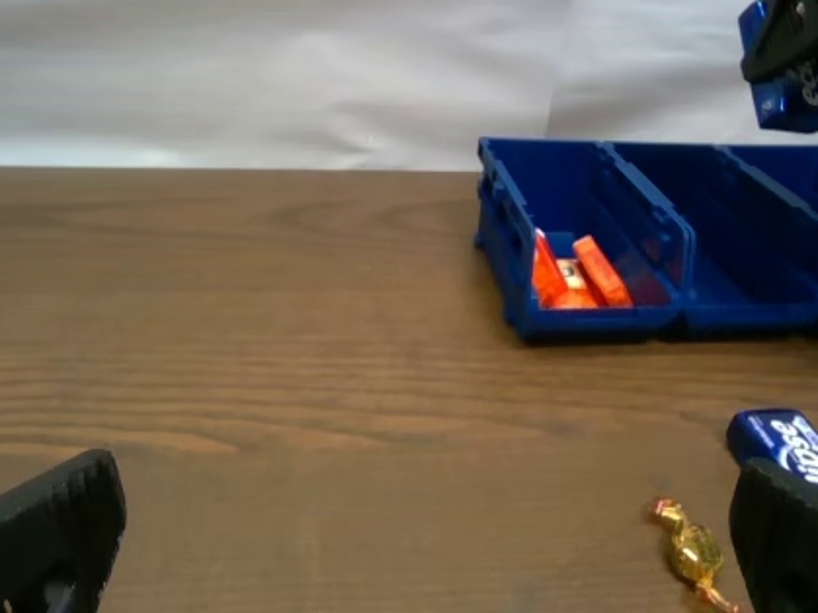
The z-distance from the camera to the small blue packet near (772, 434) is 0.316 m.
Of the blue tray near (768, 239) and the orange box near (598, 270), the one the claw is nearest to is the orange box.
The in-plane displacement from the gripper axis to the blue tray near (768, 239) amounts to 0.226 m right and 0.109 m down.
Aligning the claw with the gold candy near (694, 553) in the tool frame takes 0.113 m right and 0.159 m down.
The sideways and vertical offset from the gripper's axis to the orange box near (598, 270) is 0.103 m right and 0.120 m down.
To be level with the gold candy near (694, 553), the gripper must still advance 0.124 m.
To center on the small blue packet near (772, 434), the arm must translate right.
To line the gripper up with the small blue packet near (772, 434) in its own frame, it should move 0.168 m right and 0.144 m down.
